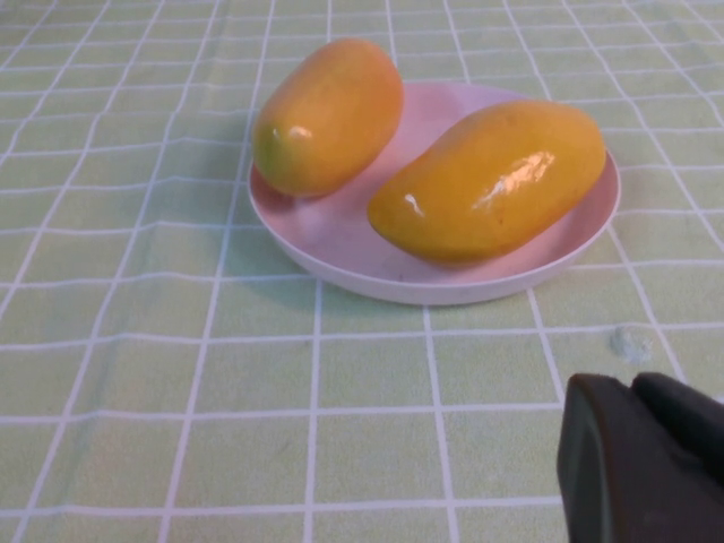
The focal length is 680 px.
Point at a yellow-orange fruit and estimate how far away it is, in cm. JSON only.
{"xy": [325, 123], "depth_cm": 31.1}
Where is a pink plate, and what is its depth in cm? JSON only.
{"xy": [325, 234], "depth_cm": 34.2}
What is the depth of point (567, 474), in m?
0.111
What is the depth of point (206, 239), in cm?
34.6
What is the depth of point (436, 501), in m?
0.233
